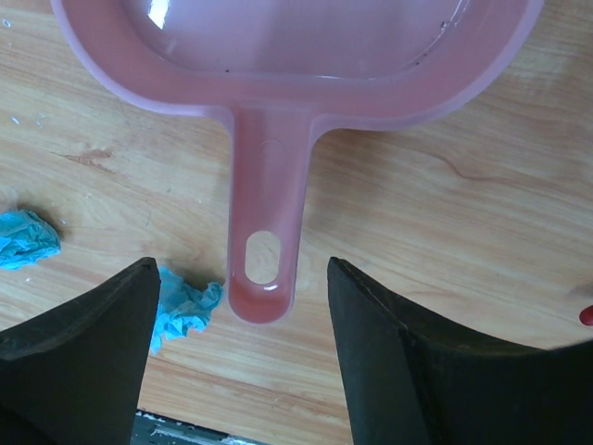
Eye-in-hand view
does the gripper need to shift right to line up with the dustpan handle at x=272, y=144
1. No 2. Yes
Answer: 2
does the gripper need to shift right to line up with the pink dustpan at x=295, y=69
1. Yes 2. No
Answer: 1
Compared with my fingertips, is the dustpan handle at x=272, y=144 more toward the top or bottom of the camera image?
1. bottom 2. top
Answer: 2
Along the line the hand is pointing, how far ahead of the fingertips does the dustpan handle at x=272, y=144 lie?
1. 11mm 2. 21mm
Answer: 2
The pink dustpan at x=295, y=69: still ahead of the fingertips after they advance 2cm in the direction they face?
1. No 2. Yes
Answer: 2
